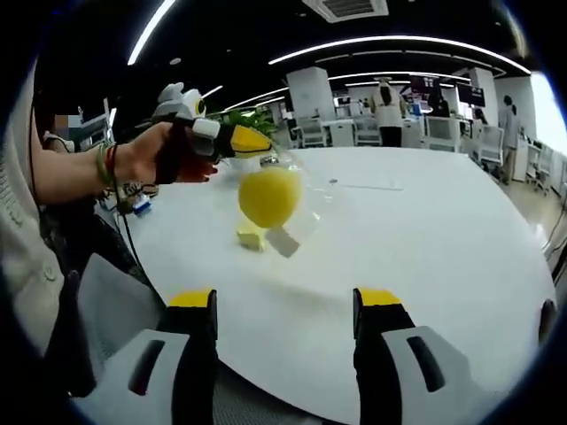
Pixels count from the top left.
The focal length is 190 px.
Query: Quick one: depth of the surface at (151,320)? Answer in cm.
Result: Depth: 23.1cm.
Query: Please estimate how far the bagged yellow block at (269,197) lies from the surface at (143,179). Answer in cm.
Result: Roughly 18.1cm.
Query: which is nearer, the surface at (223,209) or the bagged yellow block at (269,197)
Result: Pretty sure it's the bagged yellow block at (269,197).
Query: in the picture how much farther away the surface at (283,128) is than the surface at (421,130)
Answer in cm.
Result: 301.7cm behind.
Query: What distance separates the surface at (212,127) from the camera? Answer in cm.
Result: The depth is 19.5cm.
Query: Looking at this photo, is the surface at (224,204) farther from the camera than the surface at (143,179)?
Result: Yes
